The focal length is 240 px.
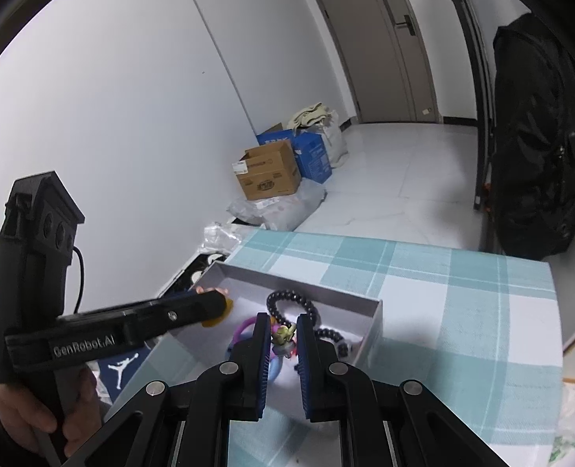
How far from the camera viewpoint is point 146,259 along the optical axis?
2.911ft

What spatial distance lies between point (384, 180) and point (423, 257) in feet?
3.62

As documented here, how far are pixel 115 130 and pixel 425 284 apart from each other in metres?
1.04

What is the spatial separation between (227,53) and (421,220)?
1.29m

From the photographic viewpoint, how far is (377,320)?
0.489 ft

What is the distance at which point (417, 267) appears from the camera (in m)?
0.24

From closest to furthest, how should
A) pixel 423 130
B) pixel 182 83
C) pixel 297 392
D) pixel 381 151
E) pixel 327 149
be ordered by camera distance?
pixel 297 392, pixel 182 83, pixel 327 149, pixel 381 151, pixel 423 130

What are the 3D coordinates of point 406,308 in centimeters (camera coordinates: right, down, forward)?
(11.5, 7.0, 20.4)

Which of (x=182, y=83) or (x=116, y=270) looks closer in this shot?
(x=116, y=270)

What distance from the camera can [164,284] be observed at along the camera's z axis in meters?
0.96

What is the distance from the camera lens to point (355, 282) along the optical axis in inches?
9.99

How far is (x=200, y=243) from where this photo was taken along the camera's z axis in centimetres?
110.1

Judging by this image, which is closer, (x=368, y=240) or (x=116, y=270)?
(x=368, y=240)

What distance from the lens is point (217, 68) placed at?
1.01m

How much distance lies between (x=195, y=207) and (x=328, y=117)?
0.94 m

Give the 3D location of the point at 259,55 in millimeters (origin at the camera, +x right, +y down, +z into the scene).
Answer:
(-166, -1140, 1225)

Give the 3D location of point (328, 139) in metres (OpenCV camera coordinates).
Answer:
(0.251, -0.578, 1.394)

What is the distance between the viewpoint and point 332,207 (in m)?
1.17

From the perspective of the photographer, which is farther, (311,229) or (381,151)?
(381,151)

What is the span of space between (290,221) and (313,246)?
0.76 meters

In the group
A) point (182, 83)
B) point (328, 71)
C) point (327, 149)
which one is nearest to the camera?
point (182, 83)

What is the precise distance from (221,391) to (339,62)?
256.4cm

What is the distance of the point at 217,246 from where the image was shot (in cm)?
107.0
